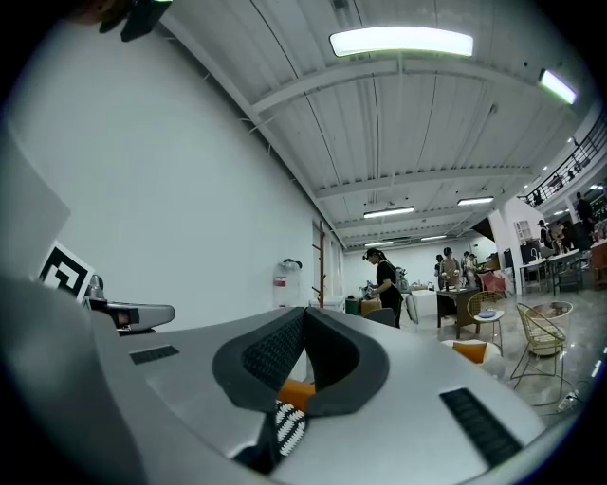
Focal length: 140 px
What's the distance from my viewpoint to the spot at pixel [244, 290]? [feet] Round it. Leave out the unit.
4
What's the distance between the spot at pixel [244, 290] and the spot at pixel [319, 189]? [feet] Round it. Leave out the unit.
8
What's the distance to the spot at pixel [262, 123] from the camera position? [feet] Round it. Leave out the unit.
4
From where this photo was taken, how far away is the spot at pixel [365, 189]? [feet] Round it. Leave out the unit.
8
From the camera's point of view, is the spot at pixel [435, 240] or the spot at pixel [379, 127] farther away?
spot at pixel [435, 240]
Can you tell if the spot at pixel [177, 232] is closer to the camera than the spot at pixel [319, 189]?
yes
